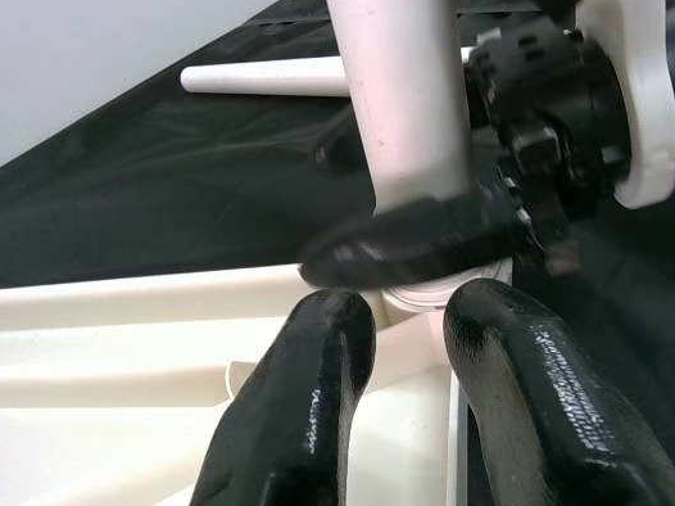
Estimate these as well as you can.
### Tell me the distance from the camera to point (44, 308). Use centimetres. Reply in plain English.
Close to 27.6 centimeters.

### How far does point (552, 203) lie from the point of view of this shot, in centimetres? Reply in plain English.
14.3 centimeters or so.

### Find the distance between point (616, 157) and the camera. Use centimetres. Reply in plain English.
It's about 14.2 centimeters away.

### Not the pixel distance, the real one: how far is point (481, 200) from point (131, 376), in centimetres? Reply in plain English.
About 17.2 centimeters.

### Could you estimate how far point (131, 376) is from the camera, in centimetres? Reply in plain English.
I'd say 23.4 centimeters.

### dist point (616, 157) to point (576, 199), in centimetres? Reply in plain English.
About 1.6 centimeters, straight-line.

